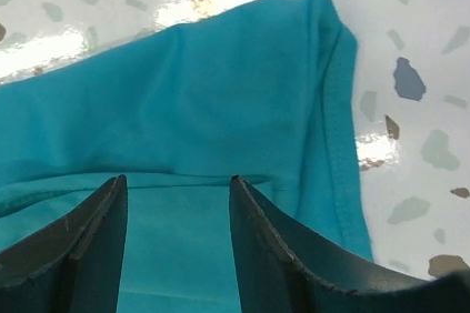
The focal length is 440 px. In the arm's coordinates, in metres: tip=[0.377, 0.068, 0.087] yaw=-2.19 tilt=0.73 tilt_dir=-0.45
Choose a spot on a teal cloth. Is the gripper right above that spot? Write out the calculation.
Teal cloth: pixel (242, 91)
Spot straight below the gripper: (197, 154)
Gap right in the image: about 0.020 m
Gap up in the image: about 0.030 m
Image right, in the arm's axes = (cos(yaw), sin(yaw)) = (cos(-2.19), sin(-2.19)) = (-0.580, -0.814)
Image up, in the arm's axes = (-sin(yaw), cos(yaw)) = (0.814, -0.580)
Move = gap right * image right + gap up * image up = 0.020 * (-0.580, -0.814) + 0.030 * (0.814, -0.580) = (0.013, -0.034) m
New position = tip + move = (0.377, 0.068) + (0.013, -0.034) = (0.390, 0.034) m
Distance to move = sqrt(0.013^2 + (-0.034)^2) = 0.036 m
Lined up (within 0.02 m)? 0.036 >= 0.02, so no
